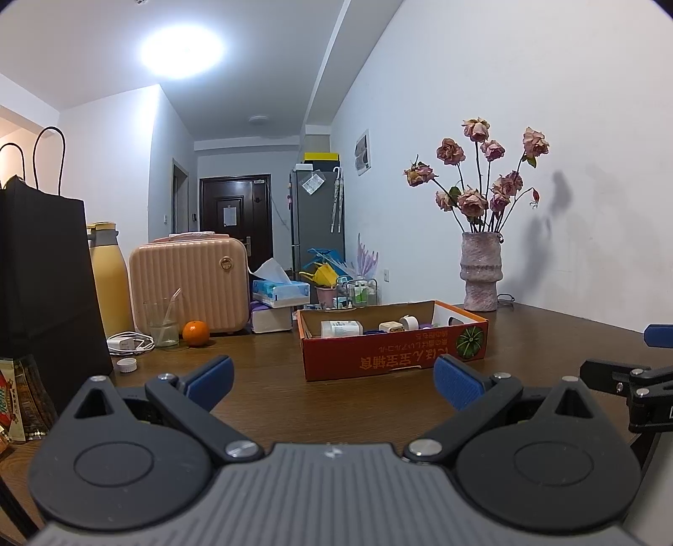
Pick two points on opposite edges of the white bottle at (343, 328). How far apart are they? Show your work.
Actual size ≈ 8.2 cm
Opposite edges: (321, 329), (362, 328)
Size in pixels = sqrt((362 - 321)^2 + (329 - 328)^2) = 41 px
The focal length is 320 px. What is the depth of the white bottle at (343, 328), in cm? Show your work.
Distance = focal length * actual size / size in pixels = 320 * 8.2 / 41 = 64.0 cm
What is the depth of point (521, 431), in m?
0.058
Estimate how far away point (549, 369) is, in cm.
41.6
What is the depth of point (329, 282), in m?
2.866
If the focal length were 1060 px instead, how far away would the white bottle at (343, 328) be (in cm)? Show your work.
Distance = focal length * actual size / size in pixels = 1060 * 8.2 / 41 = 212.0 cm
